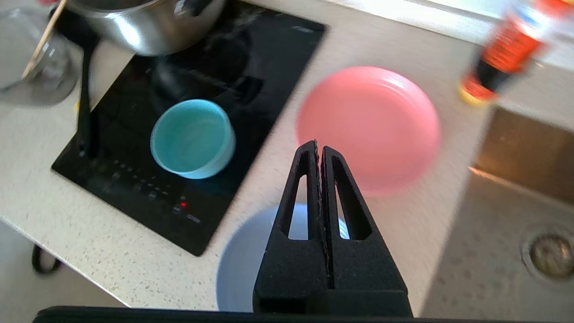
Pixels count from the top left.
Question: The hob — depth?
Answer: Roughly 46.3 cm.

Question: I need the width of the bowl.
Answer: Roughly 12.6 cm.

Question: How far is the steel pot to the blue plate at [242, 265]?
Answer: Roughly 38.6 cm.

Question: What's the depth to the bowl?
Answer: Roughly 46.4 cm.

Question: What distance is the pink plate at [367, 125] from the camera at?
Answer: Roughly 44.5 cm.

